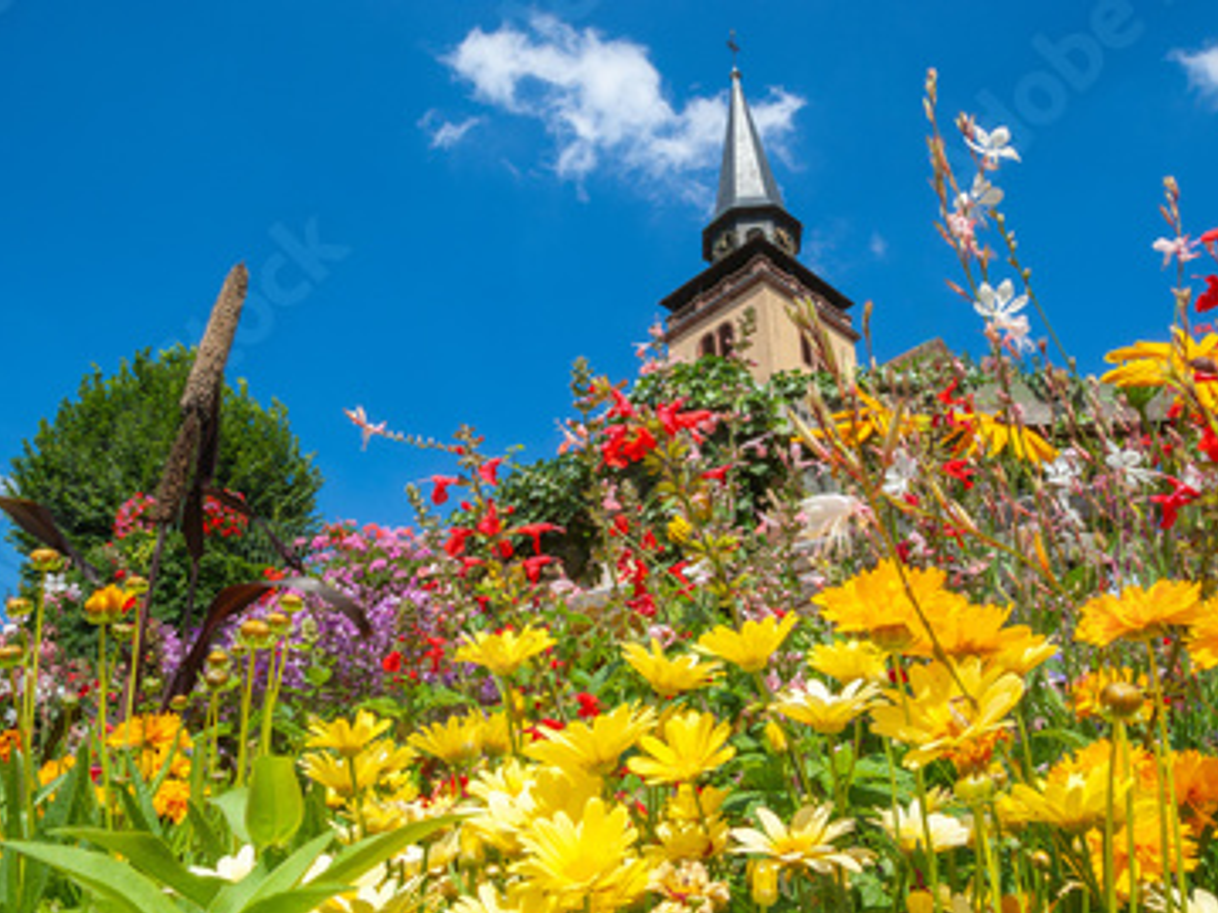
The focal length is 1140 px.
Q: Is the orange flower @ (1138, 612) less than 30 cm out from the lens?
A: nope
